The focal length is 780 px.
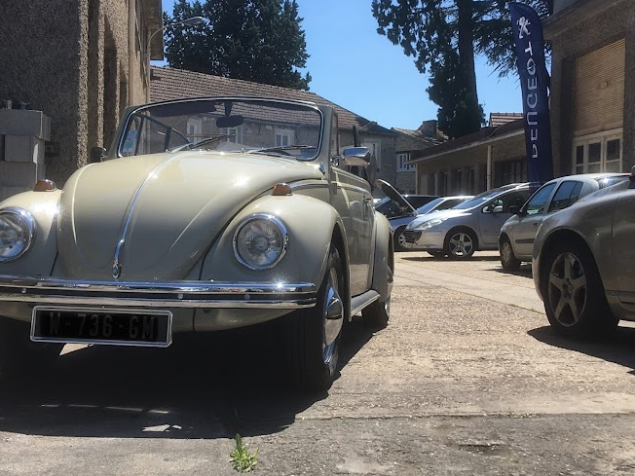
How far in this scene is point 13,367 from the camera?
13.1 ft

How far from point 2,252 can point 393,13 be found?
38743 mm

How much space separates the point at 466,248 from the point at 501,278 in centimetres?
493

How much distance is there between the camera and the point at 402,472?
9.01 feet

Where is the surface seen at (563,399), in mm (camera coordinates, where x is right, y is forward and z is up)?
(1178, 3773, -774)

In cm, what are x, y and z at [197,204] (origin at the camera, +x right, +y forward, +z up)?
(-56, 363, 15)

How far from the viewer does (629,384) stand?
409cm

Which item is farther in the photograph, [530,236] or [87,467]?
[530,236]

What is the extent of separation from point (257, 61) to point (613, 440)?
4862 centimetres

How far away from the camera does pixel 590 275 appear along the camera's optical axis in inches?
203

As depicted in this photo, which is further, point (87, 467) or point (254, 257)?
point (254, 257)

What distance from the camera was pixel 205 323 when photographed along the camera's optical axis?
3464mm

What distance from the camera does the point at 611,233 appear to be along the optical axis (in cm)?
496

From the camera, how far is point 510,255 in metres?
12.1

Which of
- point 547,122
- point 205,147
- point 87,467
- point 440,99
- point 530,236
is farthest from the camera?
point 440,99

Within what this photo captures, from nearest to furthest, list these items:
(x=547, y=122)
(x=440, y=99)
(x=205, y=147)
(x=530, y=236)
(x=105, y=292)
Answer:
(x=105, y=292) < (x=205, y=147) < (x=530, y=236) < (x=547, y=122) < (x=440, y=99)

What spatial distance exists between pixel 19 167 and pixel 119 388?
300 centimetres

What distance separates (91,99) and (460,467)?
674 centimetres

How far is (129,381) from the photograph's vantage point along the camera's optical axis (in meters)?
4.12

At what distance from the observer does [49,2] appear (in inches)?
269

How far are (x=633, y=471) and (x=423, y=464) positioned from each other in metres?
0.73

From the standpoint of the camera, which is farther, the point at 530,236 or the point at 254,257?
the point at 530,236

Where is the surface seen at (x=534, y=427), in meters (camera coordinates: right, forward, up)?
(0.90, 3.28, -0.79)
